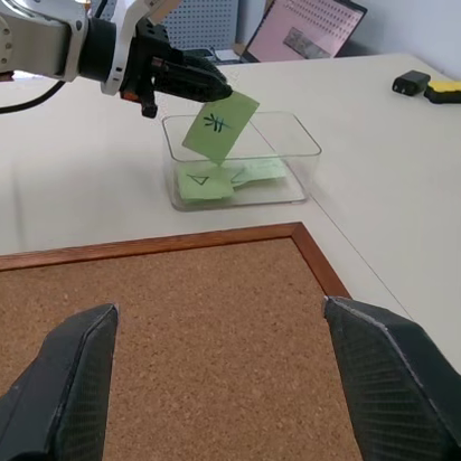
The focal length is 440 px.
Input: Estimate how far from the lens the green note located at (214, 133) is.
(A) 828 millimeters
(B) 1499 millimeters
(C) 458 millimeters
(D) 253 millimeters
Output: (C)
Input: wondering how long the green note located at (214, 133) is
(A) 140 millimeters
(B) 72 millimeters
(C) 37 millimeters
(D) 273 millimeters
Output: (B)
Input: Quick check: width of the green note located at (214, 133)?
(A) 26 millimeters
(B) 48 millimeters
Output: (B)
